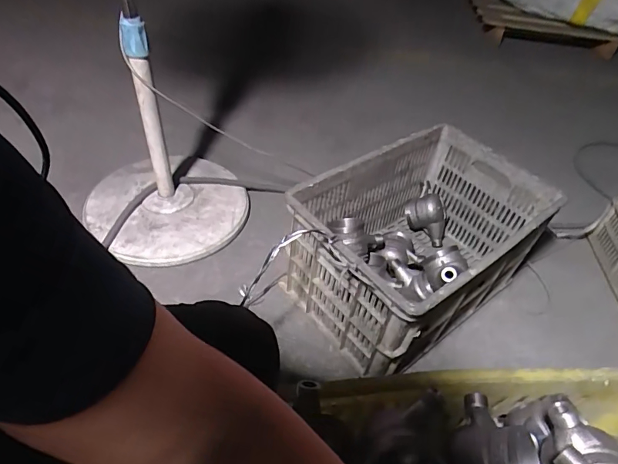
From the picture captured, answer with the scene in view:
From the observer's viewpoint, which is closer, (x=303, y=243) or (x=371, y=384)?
(x=371, y=384)

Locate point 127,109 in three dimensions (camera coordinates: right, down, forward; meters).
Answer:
(-0.517, -0.350, 1.222)

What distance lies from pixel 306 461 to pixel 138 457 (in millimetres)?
97

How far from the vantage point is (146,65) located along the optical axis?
2.555 ft

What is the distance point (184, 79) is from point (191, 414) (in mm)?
1255

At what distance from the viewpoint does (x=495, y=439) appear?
1.450ft

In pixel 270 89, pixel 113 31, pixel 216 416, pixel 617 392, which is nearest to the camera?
pixel 216 416

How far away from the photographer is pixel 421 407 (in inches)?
17.12

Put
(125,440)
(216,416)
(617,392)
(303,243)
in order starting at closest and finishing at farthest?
(125,440)
(216,416)
(617,392)
(303,243)

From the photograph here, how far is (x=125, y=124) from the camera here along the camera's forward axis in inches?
50.23

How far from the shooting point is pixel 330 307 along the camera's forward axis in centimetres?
80.1

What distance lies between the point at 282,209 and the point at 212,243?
20.1 centimetres

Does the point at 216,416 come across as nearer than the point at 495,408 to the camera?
Yes

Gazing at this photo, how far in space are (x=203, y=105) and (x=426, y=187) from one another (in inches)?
28.20

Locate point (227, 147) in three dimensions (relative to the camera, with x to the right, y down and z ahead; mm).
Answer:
(-214, -222, 1128)

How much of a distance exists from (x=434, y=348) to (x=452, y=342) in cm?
4.7

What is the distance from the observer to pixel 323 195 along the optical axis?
0.782m

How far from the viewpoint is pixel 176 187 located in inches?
41.14

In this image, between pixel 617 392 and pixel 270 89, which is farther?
pixel 270 89

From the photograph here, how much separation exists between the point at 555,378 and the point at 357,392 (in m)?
0.236

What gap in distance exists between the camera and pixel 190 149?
1.205 meters

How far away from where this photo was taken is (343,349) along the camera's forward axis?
82.4 cm

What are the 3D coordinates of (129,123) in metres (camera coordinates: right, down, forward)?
(-0.530, -0.320, 1.268)
